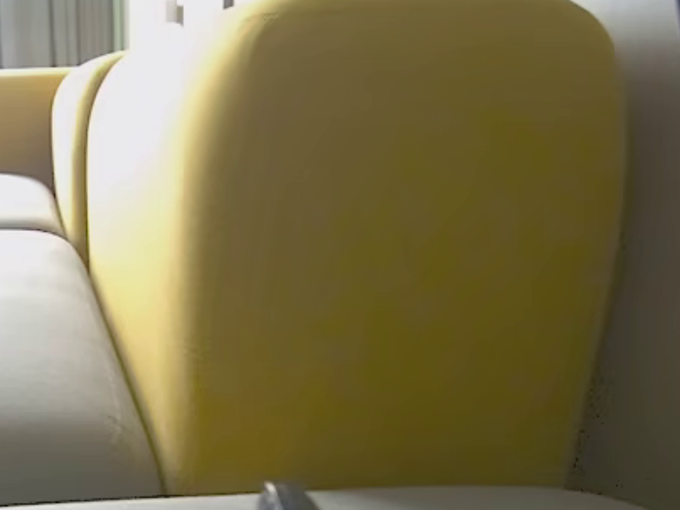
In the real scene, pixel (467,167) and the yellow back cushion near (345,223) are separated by 0.08 m, point to point.
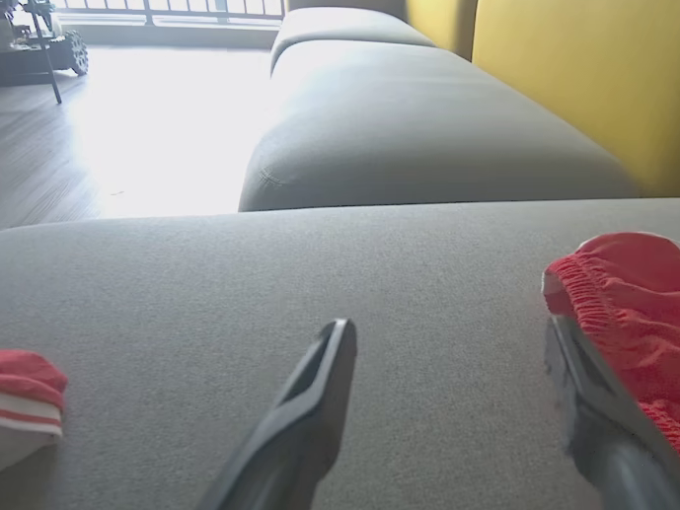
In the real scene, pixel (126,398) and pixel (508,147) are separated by 0.57 m, point to point.
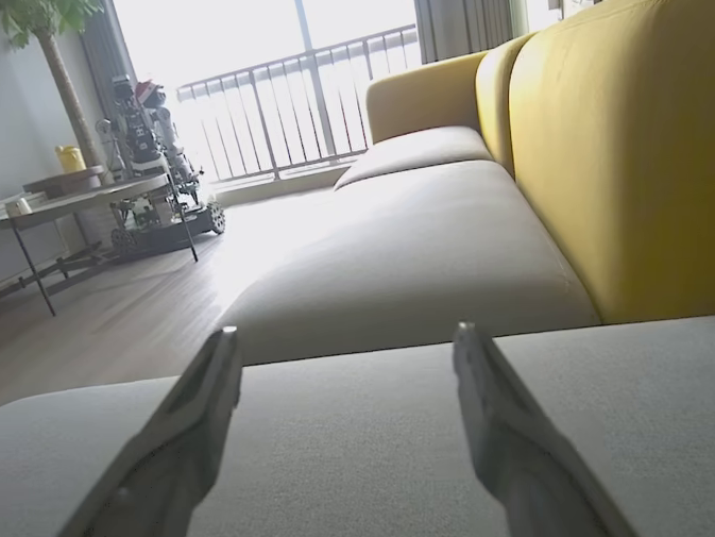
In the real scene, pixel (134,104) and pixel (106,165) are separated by 0.78 m, point to point.
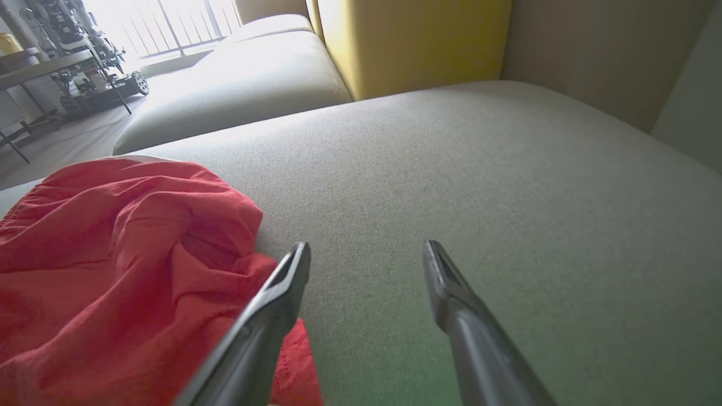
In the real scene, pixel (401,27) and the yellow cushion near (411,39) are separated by 0.03 m, point to point.
